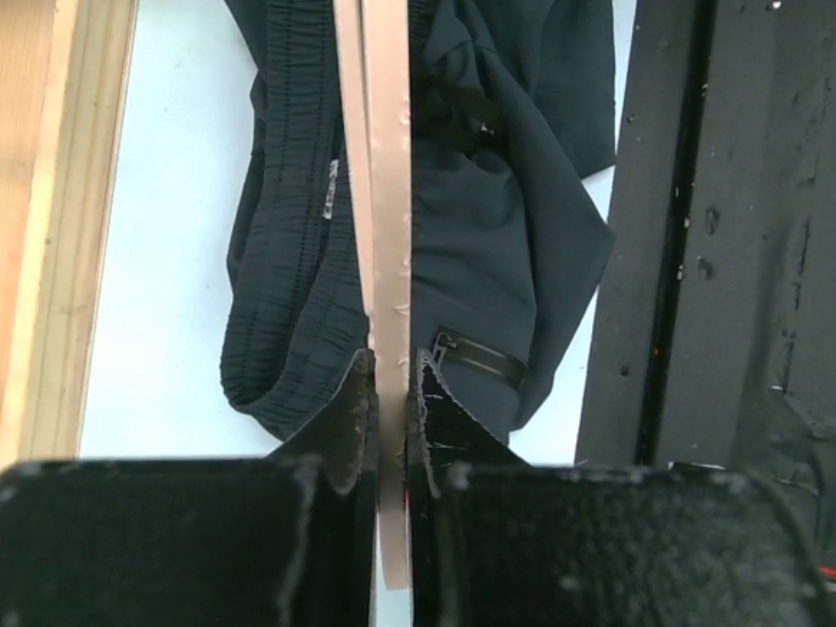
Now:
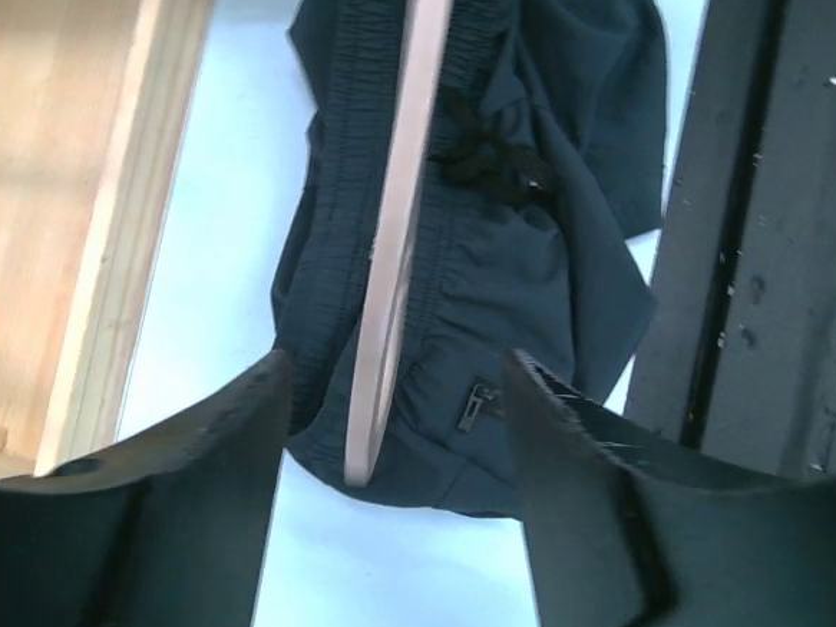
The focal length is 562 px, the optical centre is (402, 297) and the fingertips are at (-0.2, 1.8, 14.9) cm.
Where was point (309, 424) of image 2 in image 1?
[272, 387]
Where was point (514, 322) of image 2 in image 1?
[472, 269]
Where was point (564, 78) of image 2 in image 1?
[507, 17]
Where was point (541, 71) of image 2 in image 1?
[483, 12]
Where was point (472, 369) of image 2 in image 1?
[434, 318]
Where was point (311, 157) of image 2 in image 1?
[257, 120]
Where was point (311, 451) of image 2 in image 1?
[276, 414]
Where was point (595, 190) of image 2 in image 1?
[546, 129]
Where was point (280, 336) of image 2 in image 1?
[236, 303]
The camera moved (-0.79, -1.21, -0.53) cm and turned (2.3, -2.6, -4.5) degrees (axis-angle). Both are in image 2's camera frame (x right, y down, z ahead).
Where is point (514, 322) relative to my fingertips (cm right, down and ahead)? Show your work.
Same point in image 1: (472, 269)
Lens distortion: small
Corrected for the turn = (472, 269) rotated by (-2.3, 2.6, 4.5) degrees = (499, 298)
Shift in y = 298 - 322 = -24 px
Pixels from centre = 298 - 297 = 1 px
Depth = (focal length × move down - pixels from centre × move ahead) / shift = (562 × (-1.21) - 1 × (-0.53)) / (-24) = (-680.02 - (-0.53)) / (-24) = -679.49 / (-24) = 28.3 cm
Right of the camera = (x - centre x) × depth / focal length = (514 - 402) × 28.3 / 562 = 5.6 cm
Down from the camera = (y - centre y) × depth / focal length = (322 - 297) × 28.3 / 562 = 1.3 cm
From the fingertips = (right, down, depth) - fingertips = (5.6, 1.3, 28.3) - (-0.2, 1.8, 14.9) = (5.8, -0.5, 13.4) cm
If I closed now, would that point be between the fingertips? no
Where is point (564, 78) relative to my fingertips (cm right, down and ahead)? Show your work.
Same point in image 1: (507, 17)
Lens distortion: small
Corrected for the turn = (507, 17) rotated by (-2.3, 2.6, 4.5) degrees = (552, 52)
Shift in y = 52 - 78 = -26 px
Pixels from centre = 52 - 297 = -245 px
Depth = (focal length × move down - pixels from centre × move ahead) / shift = (562 × (-1.21) - (-245) × (-0.53)) / (-26) = (-680.02 - 129.85) / (-26) = -809.87 / (-26) = 31.1 cm
Right of the camera = (x - centre x) × depth / focal length = (564 - 402) × 31.1 / 562 = 9.0 cm
Down from the camera = (y - centre y) × depth / focal length = (78 - 297) × 31.1 / 562 = -12.1 cm
From the fingertips = (right, down, depth) - fingertips = (9.0, -12.1, 31.1) - (-0.2, 1.8, 14.9) = (9.2, -13.9, 16.2) cm
If I closed now, would that point be between the fingertips? no
